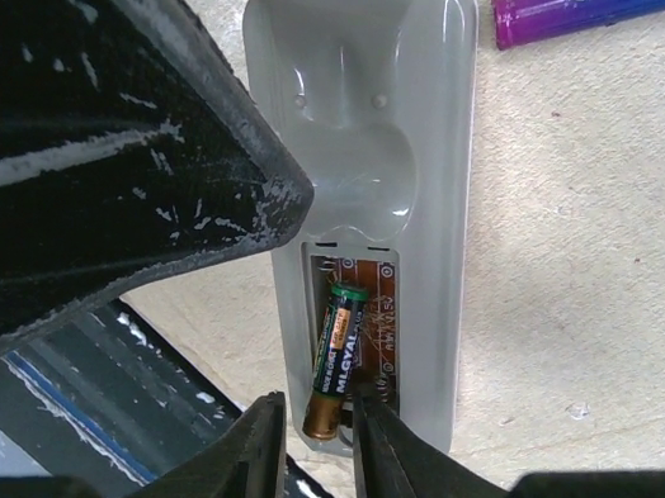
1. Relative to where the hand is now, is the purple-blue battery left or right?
right
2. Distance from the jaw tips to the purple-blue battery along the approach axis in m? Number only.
0.029
